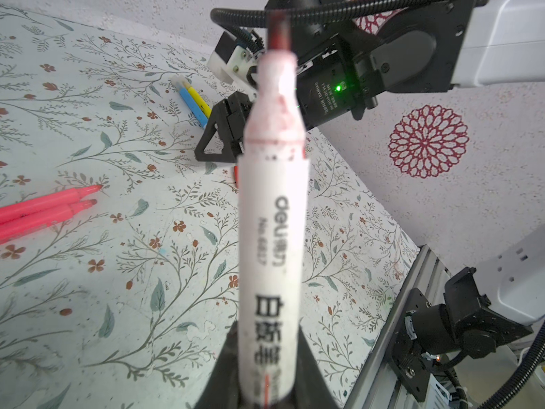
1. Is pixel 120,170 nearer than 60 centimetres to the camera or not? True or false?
True.
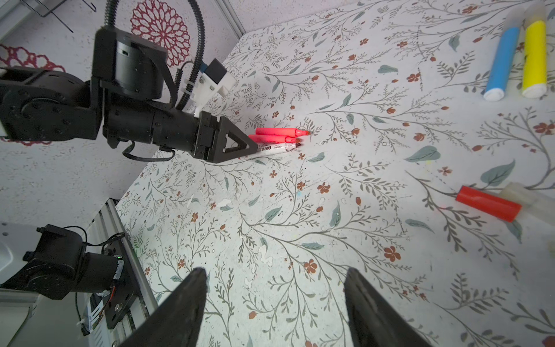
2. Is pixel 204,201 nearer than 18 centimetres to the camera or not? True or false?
False.
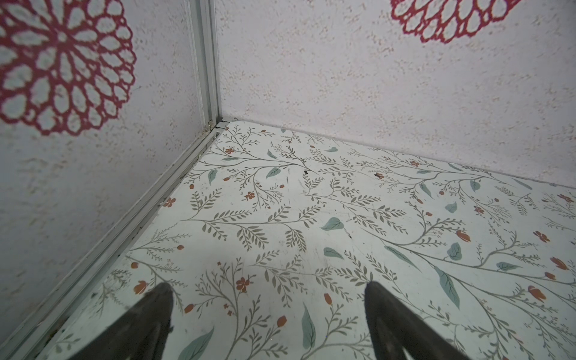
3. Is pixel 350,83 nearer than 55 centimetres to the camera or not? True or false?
True.
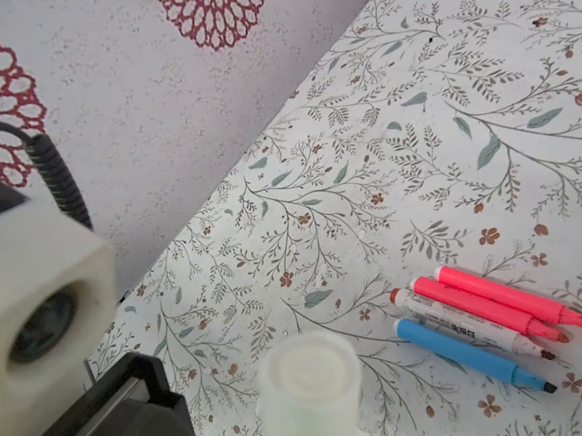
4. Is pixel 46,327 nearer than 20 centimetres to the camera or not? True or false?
True.
